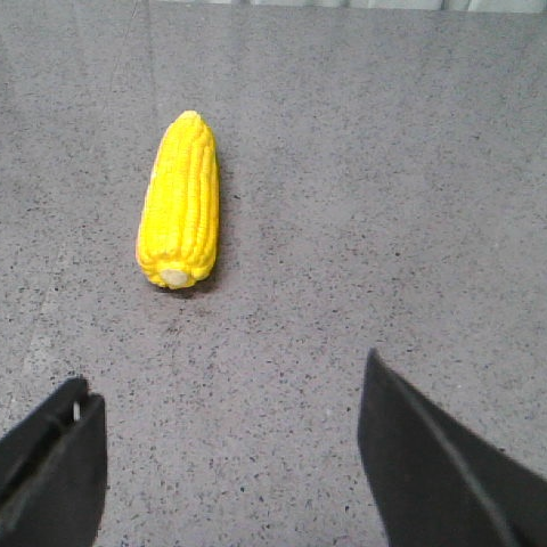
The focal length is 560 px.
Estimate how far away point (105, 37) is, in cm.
61.9
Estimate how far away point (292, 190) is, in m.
0.447
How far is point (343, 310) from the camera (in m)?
0.364
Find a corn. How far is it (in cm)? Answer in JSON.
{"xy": [179, 204], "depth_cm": 36.2}
